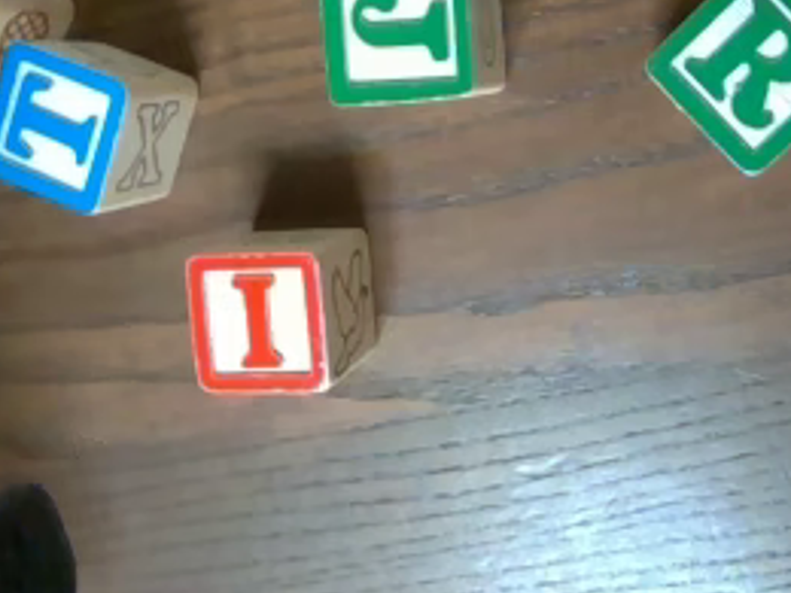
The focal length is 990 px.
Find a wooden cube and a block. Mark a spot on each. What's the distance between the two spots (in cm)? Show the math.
Wooden cube: pixel (278, 296), depth ~ 20.4 cm
Block: pixel (412, 10), depth ~ 19.2 cm
Gap in the image plane ~ 6.4 cm
Depth gap = 20.4 - 19.2 = 1.2 cm
Straight-line distance = sqrt(gap in the image plane**2 + depth gap**2) = sqrt(6.4**2 + 1.2**2) = 6.5 cm
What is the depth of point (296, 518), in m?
0.24
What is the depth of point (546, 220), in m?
0.22
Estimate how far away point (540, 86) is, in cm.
22.0
